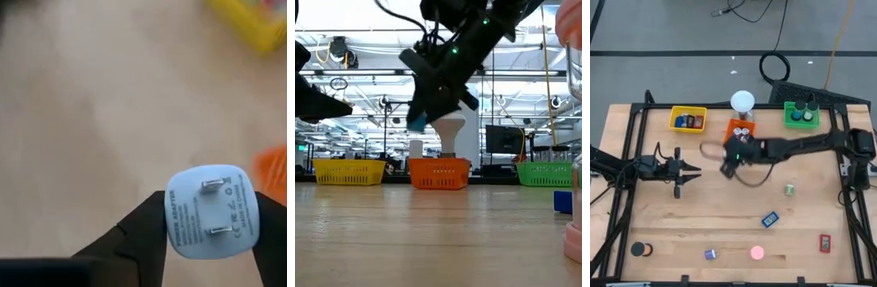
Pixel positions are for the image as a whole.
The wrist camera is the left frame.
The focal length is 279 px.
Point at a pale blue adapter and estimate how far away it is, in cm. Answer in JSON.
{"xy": [210, 212], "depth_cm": 9.0}
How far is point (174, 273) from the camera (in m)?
0.217
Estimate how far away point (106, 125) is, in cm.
25.9
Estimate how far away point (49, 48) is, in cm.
30.2
